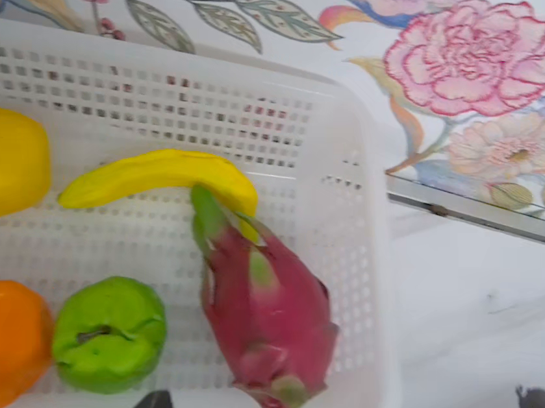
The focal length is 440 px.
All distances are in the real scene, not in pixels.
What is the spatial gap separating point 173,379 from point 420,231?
26.6cm

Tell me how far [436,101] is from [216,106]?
20.6 centimetres

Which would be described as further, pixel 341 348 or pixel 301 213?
pixel 301 213

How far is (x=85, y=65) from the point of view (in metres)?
0.355

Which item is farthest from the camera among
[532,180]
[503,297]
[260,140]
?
[532,180]

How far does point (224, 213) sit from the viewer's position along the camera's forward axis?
36.0 centimetres

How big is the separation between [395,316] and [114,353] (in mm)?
179

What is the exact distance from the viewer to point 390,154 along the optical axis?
0.472m

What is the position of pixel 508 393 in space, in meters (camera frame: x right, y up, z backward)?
(0.225, -0.169, -0.394)

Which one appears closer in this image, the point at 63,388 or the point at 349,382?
the point at 349,382

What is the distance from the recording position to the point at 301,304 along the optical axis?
0.302 meters

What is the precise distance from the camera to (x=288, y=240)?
41.5 centimetres

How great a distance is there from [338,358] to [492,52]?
0.880 feet

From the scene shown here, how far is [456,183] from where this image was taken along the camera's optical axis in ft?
1.615

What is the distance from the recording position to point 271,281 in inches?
11.88

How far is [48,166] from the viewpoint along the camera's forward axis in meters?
0.357

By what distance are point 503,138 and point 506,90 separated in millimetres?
67

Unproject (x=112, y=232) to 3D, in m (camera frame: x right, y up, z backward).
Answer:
(-0.127, -0.020, -0.391)

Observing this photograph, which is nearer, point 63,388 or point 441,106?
point 63,388

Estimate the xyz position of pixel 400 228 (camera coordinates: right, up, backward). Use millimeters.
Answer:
(137, -24, -449)

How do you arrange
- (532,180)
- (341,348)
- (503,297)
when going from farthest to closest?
(532,180) → (503,297) → (341,348)

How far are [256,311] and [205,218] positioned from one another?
100mm

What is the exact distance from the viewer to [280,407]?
301mm
